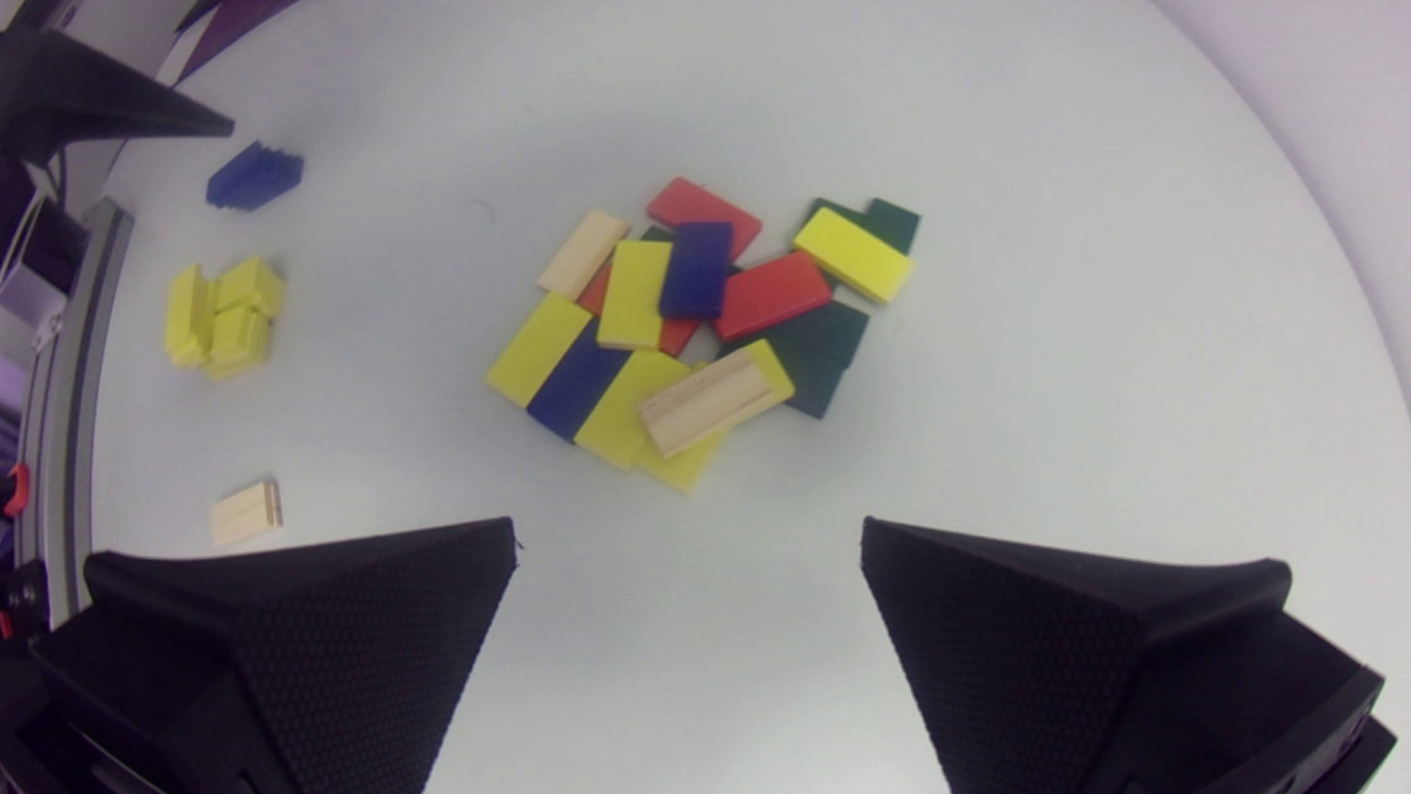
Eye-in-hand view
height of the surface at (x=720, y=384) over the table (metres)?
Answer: 0.016 meters.
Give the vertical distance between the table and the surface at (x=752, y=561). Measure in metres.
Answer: 0.000 meters.
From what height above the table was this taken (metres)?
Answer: 0.188 meters.
